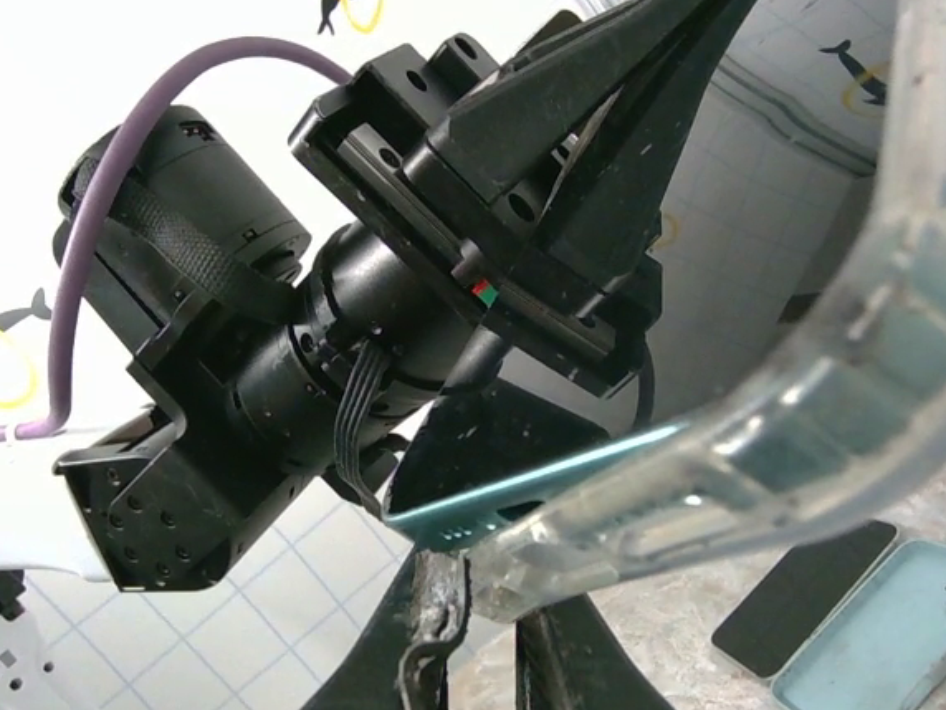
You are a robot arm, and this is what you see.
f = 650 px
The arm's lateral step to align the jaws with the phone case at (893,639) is 0.253 m to the right.
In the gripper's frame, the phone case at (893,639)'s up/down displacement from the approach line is 0.269 m down.
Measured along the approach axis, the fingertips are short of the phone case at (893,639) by 0.202 m.
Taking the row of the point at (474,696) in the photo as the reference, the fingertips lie above it.
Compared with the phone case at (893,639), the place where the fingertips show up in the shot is higher.
